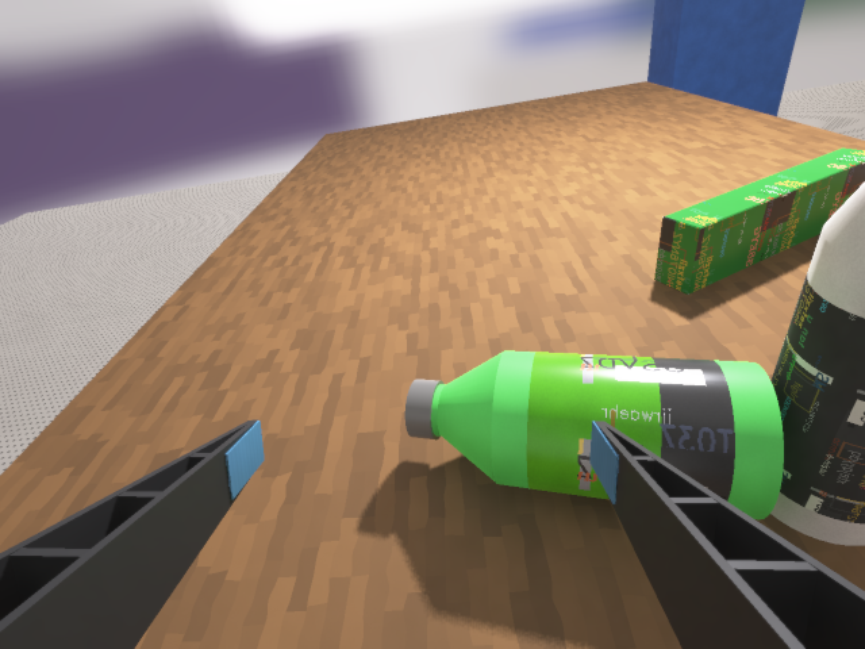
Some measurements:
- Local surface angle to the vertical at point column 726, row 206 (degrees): 90°
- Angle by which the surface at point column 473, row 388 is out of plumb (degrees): 53°
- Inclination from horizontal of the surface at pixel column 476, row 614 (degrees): 0°
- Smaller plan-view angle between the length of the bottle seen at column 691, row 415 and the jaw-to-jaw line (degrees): 14°
